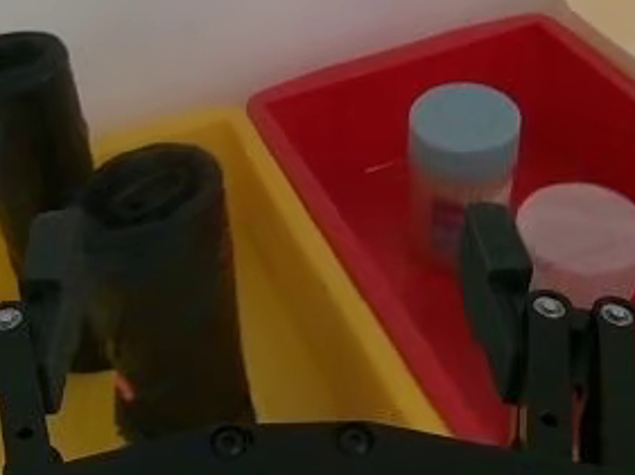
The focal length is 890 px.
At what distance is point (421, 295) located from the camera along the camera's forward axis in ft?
1.431

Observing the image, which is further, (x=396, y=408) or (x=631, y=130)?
(x=631, y=130)

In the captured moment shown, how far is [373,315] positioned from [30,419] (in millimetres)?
230

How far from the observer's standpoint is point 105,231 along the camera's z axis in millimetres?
251

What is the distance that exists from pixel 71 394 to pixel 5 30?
0.548ft

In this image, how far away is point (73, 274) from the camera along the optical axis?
160 mm

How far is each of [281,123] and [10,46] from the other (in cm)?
16.2

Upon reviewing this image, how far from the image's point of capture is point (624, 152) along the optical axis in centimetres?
45.1

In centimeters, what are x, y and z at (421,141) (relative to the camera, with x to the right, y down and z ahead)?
(4.6, -4.3, 39.9)

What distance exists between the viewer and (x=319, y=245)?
37.4 centimetres

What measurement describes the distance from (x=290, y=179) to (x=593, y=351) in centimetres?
27.3

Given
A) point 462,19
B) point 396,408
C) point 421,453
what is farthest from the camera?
point 462,19

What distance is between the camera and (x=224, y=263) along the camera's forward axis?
0.918 feet

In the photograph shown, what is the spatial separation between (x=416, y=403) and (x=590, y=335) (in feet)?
0.571

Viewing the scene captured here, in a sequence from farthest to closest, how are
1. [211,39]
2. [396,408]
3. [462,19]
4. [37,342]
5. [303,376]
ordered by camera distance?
[462,19] > [211,39] > [303,376] > [396,408] > [37,342]

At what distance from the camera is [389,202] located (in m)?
0.479

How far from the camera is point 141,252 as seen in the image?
0.837ft

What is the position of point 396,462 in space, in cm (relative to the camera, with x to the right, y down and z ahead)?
(0.9, 2.7, 11.5)

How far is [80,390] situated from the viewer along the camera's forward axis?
1.313 ft

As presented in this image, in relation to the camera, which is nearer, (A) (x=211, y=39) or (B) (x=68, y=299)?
(B) (x=68, y=299)

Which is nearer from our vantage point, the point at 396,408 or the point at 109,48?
the point at 396,408

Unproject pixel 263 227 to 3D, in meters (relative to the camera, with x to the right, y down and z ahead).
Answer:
(-0.026, -0.005, 0.423)

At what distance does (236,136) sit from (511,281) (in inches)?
11.50
